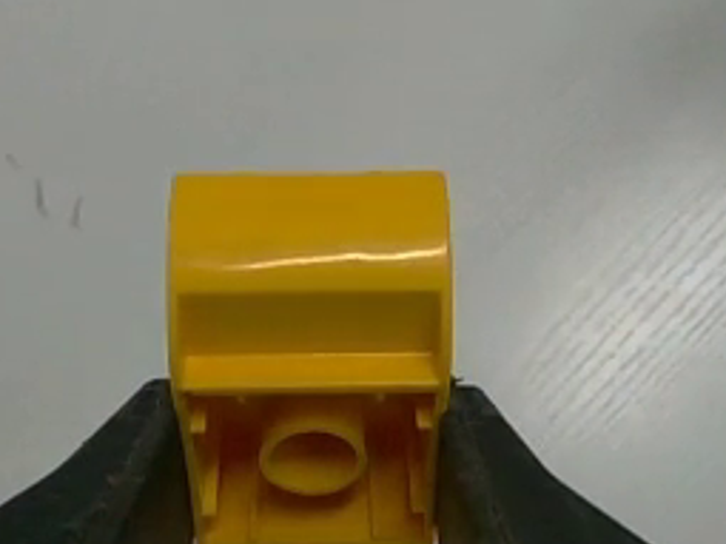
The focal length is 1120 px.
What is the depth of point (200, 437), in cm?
13.2
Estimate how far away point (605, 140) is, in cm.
43.3
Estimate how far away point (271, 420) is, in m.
0.134
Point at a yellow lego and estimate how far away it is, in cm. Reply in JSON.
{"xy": [311, 280], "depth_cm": 12.2}
